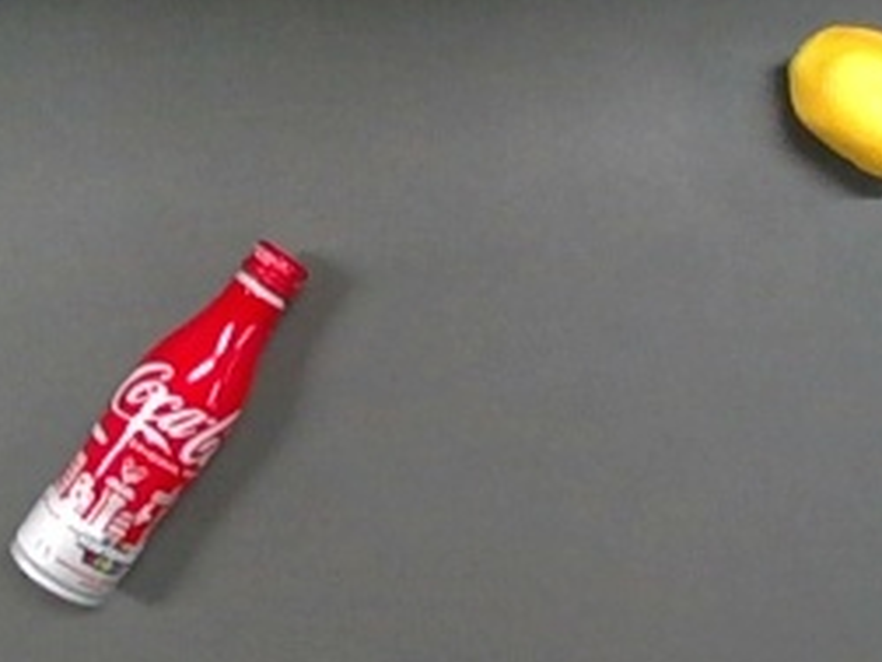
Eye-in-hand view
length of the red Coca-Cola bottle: 19.6 cm.
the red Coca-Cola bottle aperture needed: 5.4 cm.
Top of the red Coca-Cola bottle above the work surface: 4.5 cm.
